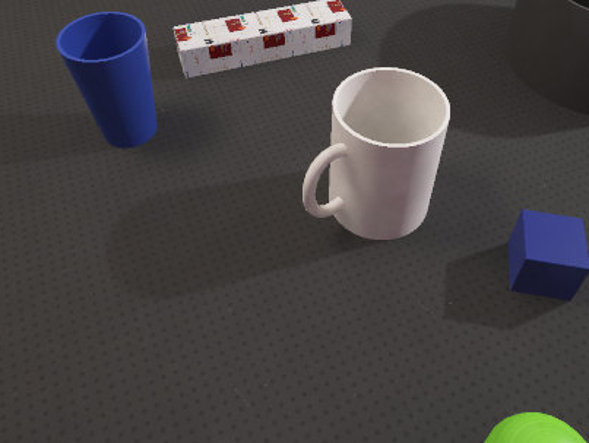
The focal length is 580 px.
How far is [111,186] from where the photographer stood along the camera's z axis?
527 mm

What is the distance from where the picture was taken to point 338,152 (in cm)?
41.5

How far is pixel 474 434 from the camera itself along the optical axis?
39.7 centimetres

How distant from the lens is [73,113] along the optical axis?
22.98 inches

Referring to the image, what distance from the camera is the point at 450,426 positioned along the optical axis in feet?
1.314

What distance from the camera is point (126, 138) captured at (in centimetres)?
54.1

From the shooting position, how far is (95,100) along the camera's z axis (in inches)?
19.60

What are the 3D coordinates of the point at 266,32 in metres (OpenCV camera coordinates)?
(-0.030, -0.204, 0.599)

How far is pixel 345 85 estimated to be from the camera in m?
0.437

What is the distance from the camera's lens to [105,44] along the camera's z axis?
51.9 centimetres
